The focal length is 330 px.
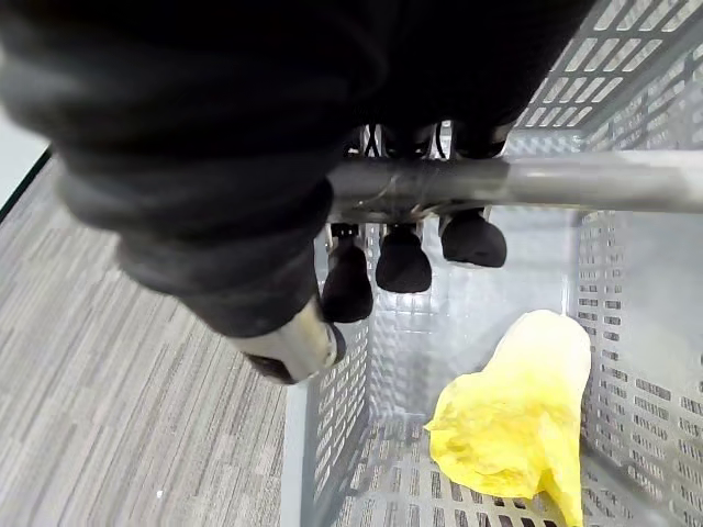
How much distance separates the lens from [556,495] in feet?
0.790

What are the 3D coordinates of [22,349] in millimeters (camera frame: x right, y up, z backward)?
(-785, -180, -807)

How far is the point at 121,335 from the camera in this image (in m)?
0.713

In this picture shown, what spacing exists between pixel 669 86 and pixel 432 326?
24.8 centimetres

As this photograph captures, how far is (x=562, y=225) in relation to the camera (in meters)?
0.319

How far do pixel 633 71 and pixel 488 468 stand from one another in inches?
12.15

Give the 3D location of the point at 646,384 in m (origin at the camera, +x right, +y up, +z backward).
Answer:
(0.217, -0.078, -0.237)

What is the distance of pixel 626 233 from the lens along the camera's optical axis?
0.254 meters

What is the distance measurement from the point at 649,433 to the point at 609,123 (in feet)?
0.800

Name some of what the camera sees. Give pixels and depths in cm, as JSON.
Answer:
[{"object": "metal handle", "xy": [571, 181], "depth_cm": 9.5}]

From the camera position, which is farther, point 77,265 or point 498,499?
point 77,265

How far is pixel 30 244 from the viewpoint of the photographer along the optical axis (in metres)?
1.059

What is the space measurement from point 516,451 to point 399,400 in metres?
0.101

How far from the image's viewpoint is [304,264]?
0.068 metres

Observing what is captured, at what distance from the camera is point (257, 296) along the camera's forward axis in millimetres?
63

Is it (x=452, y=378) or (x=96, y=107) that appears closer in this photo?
(x=96, y=107)

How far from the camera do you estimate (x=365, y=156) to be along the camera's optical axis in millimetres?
102

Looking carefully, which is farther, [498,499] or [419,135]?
[498,499]
